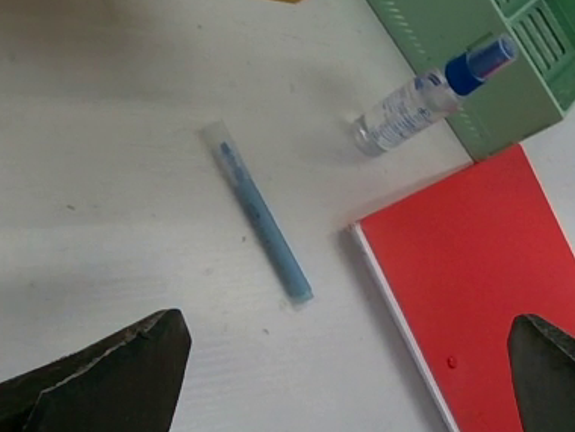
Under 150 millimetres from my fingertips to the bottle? nope
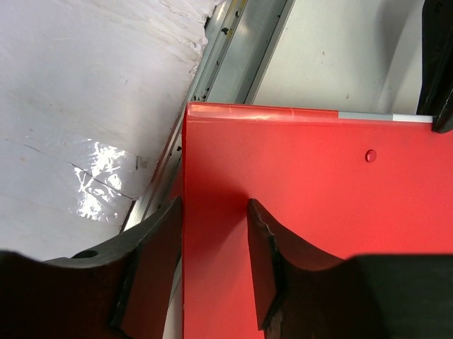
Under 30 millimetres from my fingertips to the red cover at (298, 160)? nope
